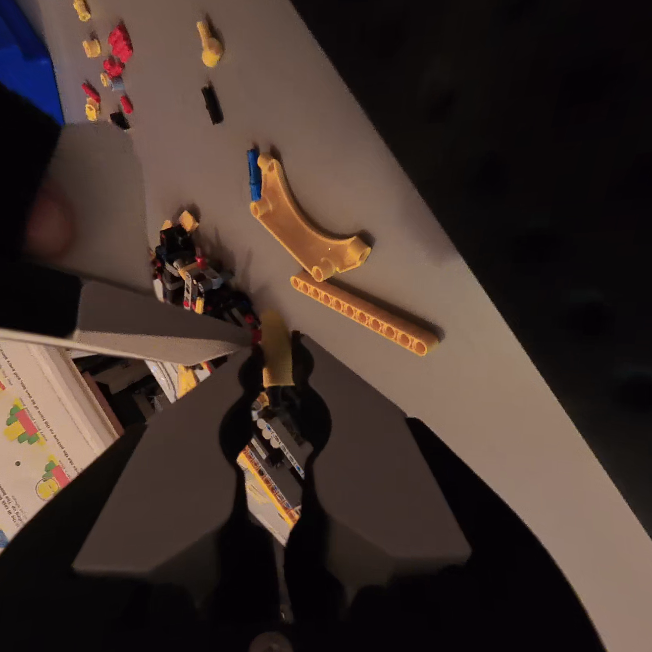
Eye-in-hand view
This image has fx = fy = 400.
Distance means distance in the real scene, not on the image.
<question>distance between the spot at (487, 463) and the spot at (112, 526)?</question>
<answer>160 mm</answer>
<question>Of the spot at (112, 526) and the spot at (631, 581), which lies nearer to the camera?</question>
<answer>the spot at (112, 526)</answer>
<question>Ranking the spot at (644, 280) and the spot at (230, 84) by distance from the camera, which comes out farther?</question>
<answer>the spot at (230, 84)</answer>
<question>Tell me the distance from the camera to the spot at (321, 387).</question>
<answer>106 mm</answer>
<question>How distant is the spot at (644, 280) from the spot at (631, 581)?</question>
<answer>124 mm</answer>
